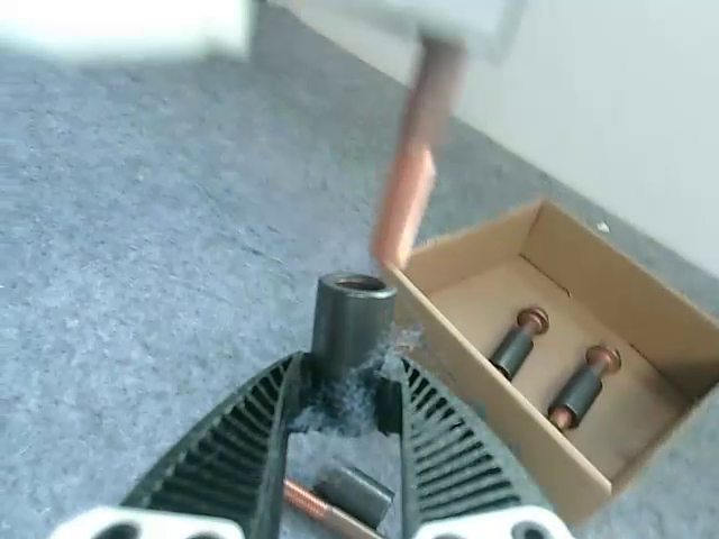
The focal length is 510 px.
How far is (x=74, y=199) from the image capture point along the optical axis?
345 millimetres

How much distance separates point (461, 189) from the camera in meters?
0.449

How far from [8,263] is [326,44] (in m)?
0.460

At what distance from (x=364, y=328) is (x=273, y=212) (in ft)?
0.930

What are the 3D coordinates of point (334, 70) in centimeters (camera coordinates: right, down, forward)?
(-4.4, -22.8, 58.0)

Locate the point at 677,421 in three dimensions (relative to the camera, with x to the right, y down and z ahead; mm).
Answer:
(162, 81, 269)

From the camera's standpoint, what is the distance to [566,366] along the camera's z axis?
0.319 metres

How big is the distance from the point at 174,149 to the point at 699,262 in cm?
44.7

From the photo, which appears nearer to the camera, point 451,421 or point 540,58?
point 451,421

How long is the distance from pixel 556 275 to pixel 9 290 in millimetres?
348

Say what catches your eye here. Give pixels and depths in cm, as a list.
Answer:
- sleeve [351, 320]: 10.7 cm

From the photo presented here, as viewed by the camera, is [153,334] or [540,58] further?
[540,58]

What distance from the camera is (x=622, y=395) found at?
0.311 metres

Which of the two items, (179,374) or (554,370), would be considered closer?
(179,374)

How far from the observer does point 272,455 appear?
9.0 centimetres

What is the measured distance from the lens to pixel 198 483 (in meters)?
0.081

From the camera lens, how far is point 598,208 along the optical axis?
47.1 cm

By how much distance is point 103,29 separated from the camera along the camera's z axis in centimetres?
54.5
